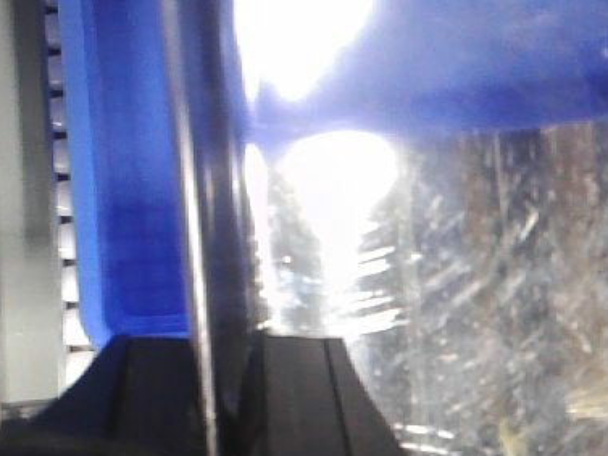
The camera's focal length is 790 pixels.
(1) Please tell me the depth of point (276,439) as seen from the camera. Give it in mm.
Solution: Estimated at 89 millimetres.
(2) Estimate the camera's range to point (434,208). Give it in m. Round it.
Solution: About 0.17 metres from the camera.
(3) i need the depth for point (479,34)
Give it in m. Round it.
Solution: Its depth is about 0.18 metres.
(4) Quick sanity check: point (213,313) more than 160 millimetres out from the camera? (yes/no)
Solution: no
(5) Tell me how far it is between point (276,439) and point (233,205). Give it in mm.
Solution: ~55 millimetres
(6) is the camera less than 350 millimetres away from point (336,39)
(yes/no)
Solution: yes
